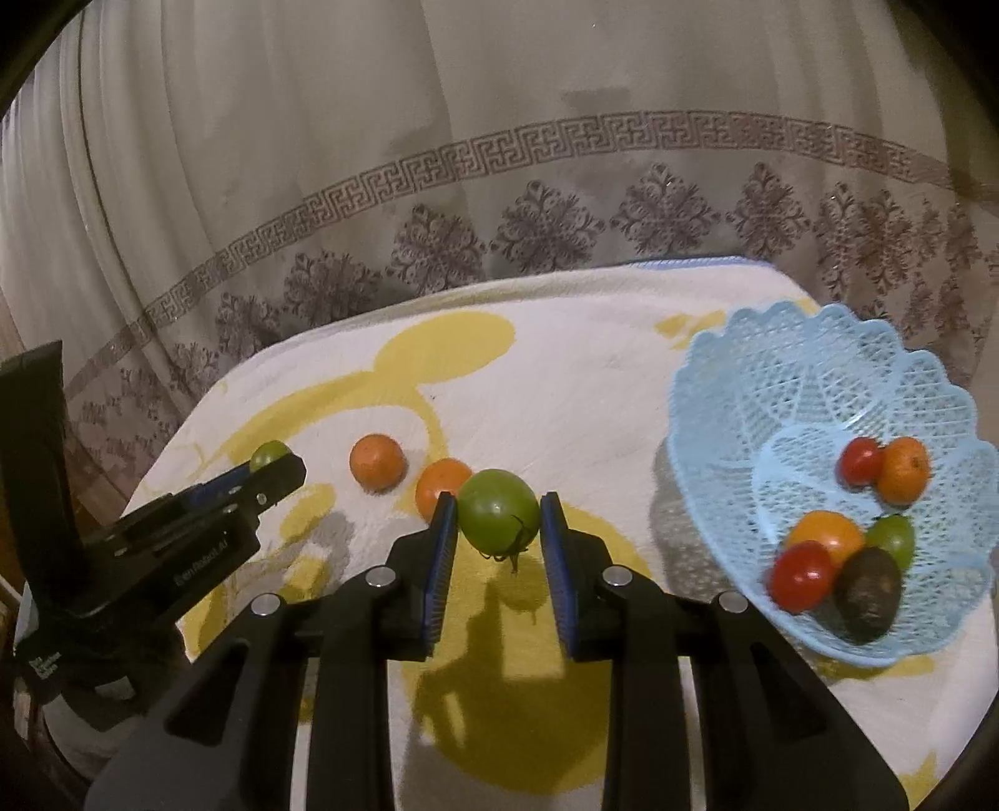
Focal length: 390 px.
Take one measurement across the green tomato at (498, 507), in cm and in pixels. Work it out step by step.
Real size ≈ 2.8 cm
Endpoints: (498, 470), (498, 555)
Apparent size = 555 - 470 = 85 px
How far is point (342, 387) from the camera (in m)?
0.359
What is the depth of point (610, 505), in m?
0.198
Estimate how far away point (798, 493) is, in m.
0.155
